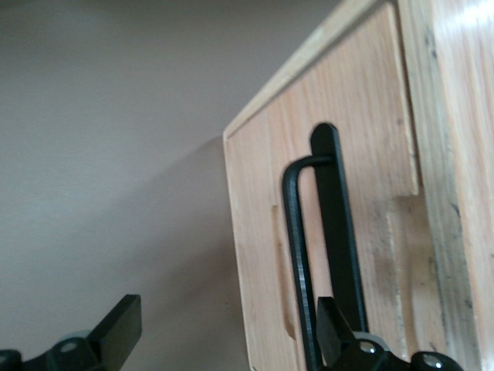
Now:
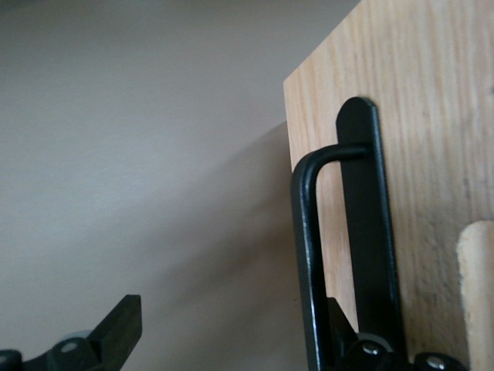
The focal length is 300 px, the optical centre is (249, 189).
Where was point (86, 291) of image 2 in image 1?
[13, 301]
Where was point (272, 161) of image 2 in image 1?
[204, 173]
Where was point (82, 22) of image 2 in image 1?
[16, 41]
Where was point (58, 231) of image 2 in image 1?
out of view
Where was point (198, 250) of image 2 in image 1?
[132, 257]
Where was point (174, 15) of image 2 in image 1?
[110, 39]
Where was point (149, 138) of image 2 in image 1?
[84, 151]
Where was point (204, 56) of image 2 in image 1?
[140, 77]
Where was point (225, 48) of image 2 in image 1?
[160, 70]
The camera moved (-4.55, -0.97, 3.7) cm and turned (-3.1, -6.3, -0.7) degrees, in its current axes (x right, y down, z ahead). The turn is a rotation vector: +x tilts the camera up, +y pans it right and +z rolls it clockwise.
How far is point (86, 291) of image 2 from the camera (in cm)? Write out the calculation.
Match in image 1: (13, 301)
Lens distortion: small
Without the rotation = (13, 301) rotated by (3.1, 6.3, 0.7) degrees = (65, 273)
Parallax in x = 65 - 86 = -21 px
Pixels from centre = 65 - 249 = -184 px
Depth = (focal length * move right - pixels from centre * move ahead) / parallax = (300 * (-4.55) - (-184) * 3.7) / (-21) = (-1365 - (-680.8)) / (-21) = -684.2 / (-21) = 32.6 cm
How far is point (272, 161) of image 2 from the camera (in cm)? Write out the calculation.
Match in image 1: (204, 173)
Lens distortion: small
Without the rotation = (204, 173) rotated by (3.1, 6.3, 0.7) degrees = (237, 157)
Parallax in x = 237 - 272 = -35 px
Pixels from centre = 237 - 249 = -12 px
Depth = (focal length * move right - pixels from centre * move ahead) / parallax = (300 * (-4.55) - (-12) * 3.7) / (-35) = (-1365 - (-44.4)) / (-35) = -1320.6 / (-35) = 37.7 cm
